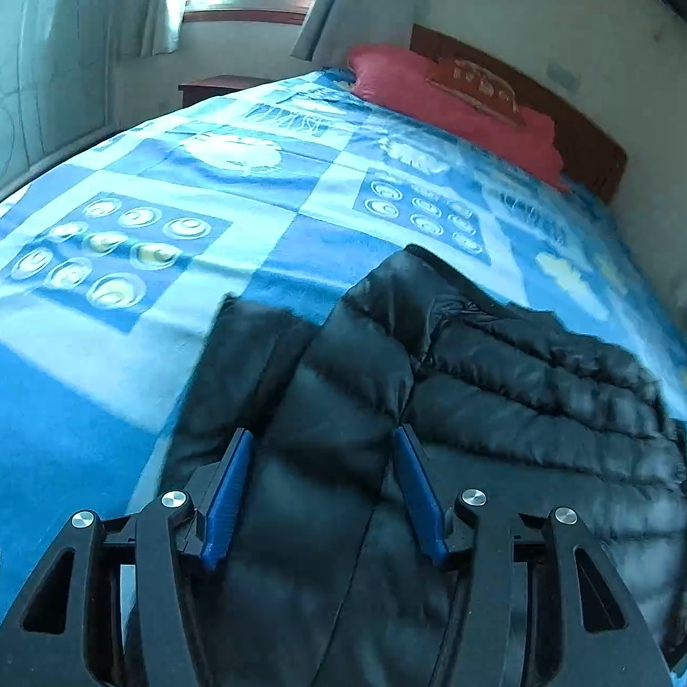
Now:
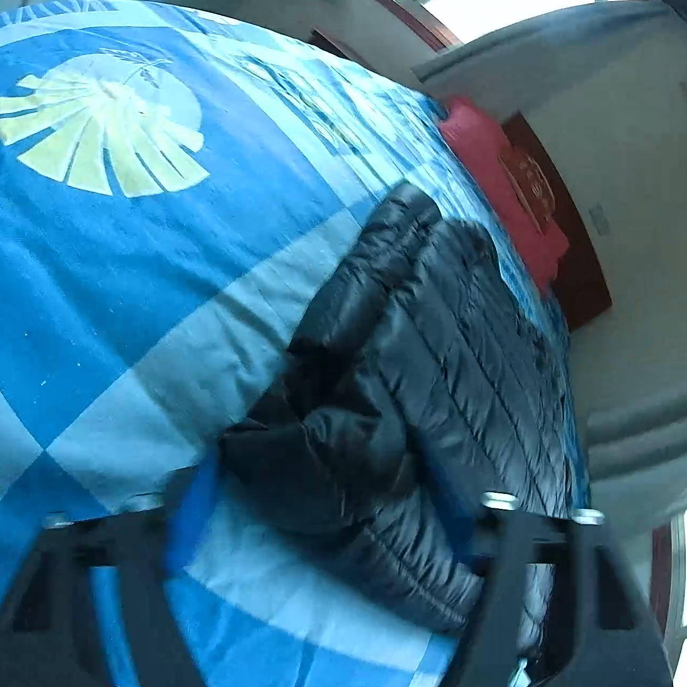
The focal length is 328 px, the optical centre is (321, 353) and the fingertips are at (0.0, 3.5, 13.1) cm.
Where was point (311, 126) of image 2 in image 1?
[95, 299]
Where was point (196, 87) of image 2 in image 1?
out of view
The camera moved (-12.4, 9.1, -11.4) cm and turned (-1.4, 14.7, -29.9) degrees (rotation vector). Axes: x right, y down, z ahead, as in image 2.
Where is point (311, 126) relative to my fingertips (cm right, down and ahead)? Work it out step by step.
Same point in image 1: (95, 299)
Lens distortion: too large to triangulate
Estimated depth ≈ 23.7 cm
Right of the camera ≈ -0.9 cm
Down from the camera ≈ -20.0 cm
From the fingertips = (right, down, depth) − fingertips = (-0.9, -20.0, 23.7) − (0.0, 3.5, 13.1) = (-0.9, -23.5, 10.6) cm
Between the fingers? no
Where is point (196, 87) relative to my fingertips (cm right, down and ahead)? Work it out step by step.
Same point in image 1: out of view, so can't triangulate
Estimated depth ≈ 15.3 cm
Right of the camera ≈ -8.4 cm
Down from the camera ≈ -17.9 cm
From the fingertips = (right, down, depth) − fingertips = (-8.4, -17.9, 15.3) − (0.0, 3.5, 13.1) = (-8.4, -21.4, 2.2) cm
Between the fingers? no
